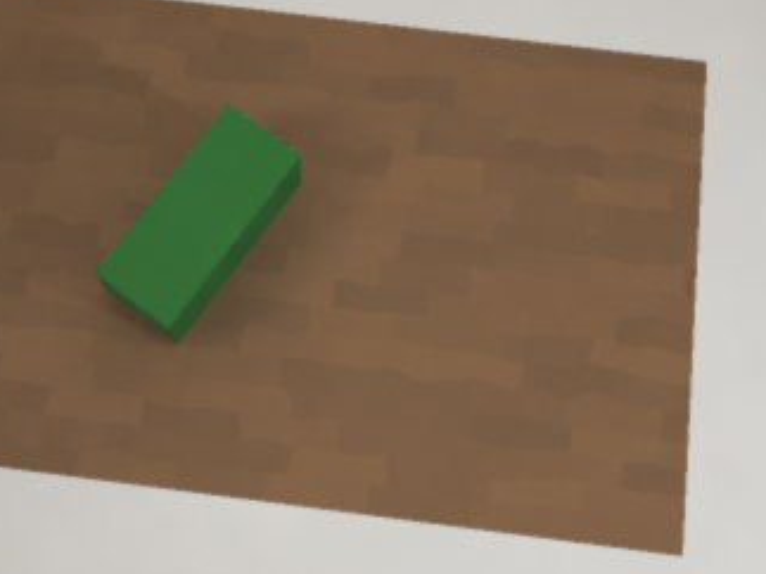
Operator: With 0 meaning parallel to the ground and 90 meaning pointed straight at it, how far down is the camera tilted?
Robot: Roughly 78°
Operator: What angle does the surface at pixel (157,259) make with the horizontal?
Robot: Roughly 0°
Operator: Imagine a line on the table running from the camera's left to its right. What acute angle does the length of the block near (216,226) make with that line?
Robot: Roughly 55°
